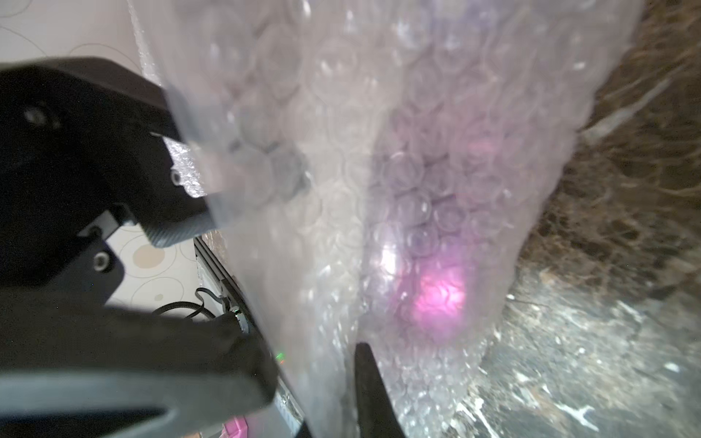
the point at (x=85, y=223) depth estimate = 3.8 in
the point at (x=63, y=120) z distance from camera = 3.2 in
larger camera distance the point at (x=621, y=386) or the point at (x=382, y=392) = the point at (x=621, y=386)
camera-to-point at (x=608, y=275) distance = 3.7 in
